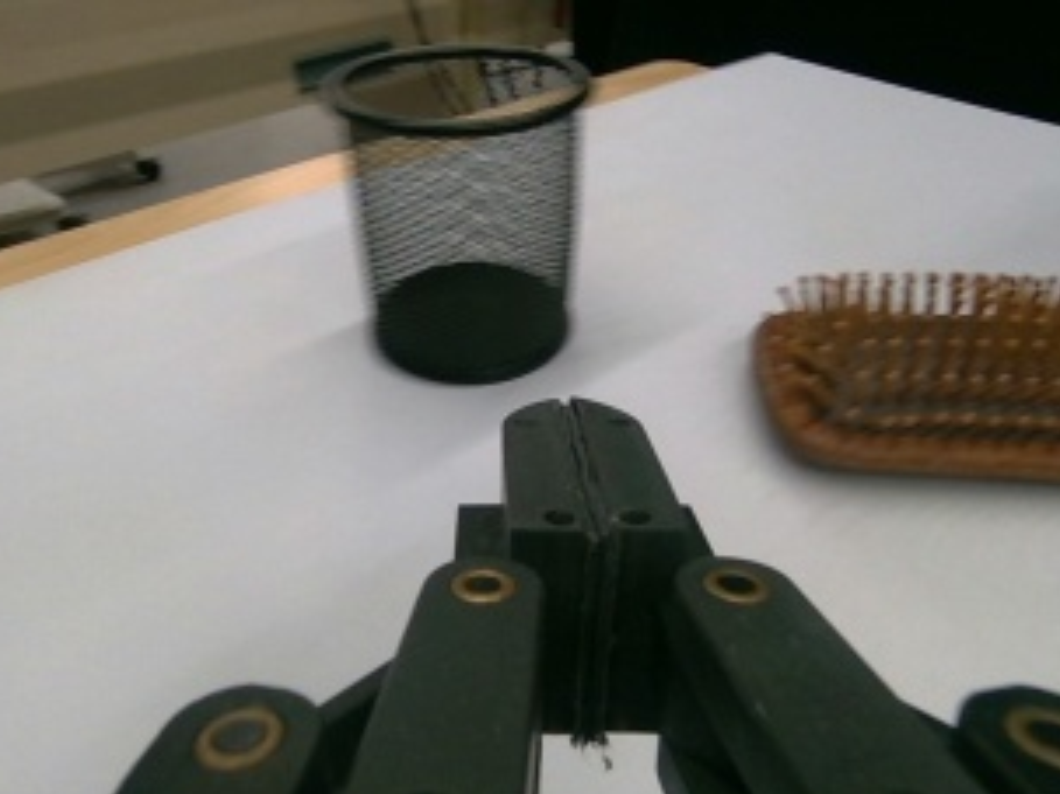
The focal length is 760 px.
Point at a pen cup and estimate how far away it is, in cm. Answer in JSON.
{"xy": [488, 197], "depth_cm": 24.3}
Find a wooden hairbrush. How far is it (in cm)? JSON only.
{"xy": [963, 376], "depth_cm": 23.8}
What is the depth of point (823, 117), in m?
0.484
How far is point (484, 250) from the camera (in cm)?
25.5
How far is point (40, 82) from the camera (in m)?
1.192
